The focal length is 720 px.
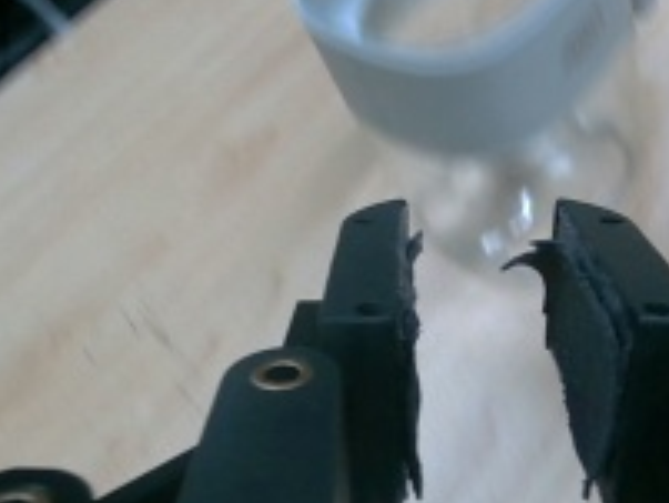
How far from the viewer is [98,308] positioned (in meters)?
0.31

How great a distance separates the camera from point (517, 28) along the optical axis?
0.505 feet

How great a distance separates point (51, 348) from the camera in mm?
309

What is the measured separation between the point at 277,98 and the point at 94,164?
9.6 cm

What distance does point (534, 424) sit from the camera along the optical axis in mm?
211

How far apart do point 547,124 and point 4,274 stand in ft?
0.87

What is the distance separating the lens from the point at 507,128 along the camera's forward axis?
172 mm

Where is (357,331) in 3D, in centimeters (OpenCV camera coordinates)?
(0.3, 0.9, 8.1)

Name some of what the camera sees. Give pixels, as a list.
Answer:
- clear jar (507, 38)

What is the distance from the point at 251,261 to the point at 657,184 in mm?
155

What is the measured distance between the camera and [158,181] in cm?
33.8

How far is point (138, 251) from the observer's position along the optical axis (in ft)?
1.04

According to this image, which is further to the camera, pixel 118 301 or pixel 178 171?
pixel 178 171

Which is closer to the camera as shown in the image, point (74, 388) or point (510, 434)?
point (510, 434)

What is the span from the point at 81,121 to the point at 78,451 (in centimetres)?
18.0

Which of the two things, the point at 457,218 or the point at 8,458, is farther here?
the point at 8,458

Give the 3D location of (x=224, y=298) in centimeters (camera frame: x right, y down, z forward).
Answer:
(-4.1, 1.8, 28.6)

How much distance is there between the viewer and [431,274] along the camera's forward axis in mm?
254
